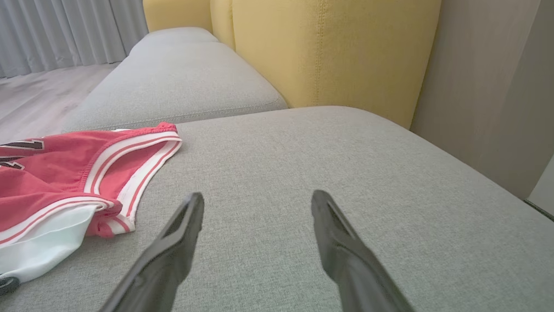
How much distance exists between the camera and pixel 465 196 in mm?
283

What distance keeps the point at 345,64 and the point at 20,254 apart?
0.63 m

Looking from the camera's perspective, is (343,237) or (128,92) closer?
(343,237)

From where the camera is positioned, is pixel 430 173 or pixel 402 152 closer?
pixel 430 173

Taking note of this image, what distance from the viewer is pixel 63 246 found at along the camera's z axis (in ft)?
0.65

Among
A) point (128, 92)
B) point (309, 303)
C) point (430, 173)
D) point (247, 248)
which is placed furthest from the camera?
point (128, 92)

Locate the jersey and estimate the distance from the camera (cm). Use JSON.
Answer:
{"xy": [22, 184], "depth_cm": 23.8}

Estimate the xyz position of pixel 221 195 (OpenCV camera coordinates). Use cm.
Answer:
(-5.6, 4.0, 26.9)

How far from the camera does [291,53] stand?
0.71m

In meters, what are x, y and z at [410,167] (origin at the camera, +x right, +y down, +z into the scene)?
(0.155, 0.014, 0.326)

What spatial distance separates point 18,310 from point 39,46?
4015 millimetres

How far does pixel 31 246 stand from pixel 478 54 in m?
0.77

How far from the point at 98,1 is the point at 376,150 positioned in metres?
3.76

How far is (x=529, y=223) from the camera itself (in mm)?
250

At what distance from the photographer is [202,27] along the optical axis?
2.58m

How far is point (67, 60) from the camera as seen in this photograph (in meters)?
3.09

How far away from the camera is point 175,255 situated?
0.08 meters

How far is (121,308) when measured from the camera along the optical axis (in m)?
0.06
